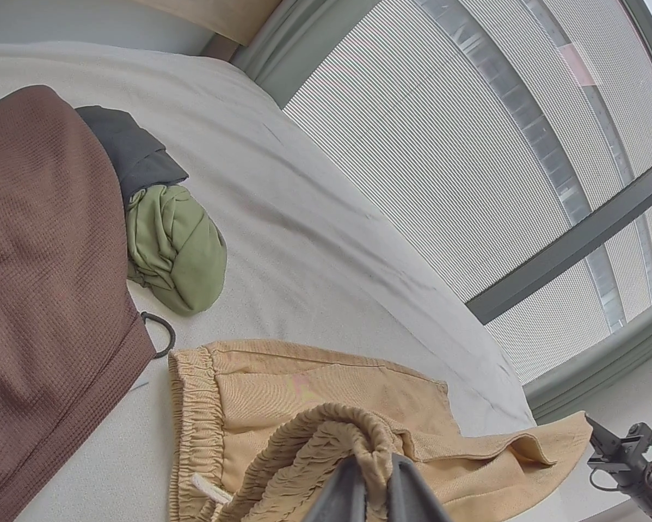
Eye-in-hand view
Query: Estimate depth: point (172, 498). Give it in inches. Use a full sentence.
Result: Looking through the camera, point (172, 498) is about 5.1 inches away.
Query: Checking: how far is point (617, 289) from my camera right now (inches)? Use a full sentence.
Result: Measured from the camera, point (617, 289) is 42.8 inches away.
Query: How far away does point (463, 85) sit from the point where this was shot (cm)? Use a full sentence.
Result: Measured from the camera, point (463, 85) is 97.7 centimetres away.
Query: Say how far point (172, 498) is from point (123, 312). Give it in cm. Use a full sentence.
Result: Measured point to point, point (172, 498) and point (123, 312) are 13.2 centimetres apart.
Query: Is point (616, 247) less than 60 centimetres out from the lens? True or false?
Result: false
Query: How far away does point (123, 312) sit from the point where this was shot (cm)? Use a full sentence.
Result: Seen from the camera, point (123, 312) lies at a depth of 18.6 centimetres.
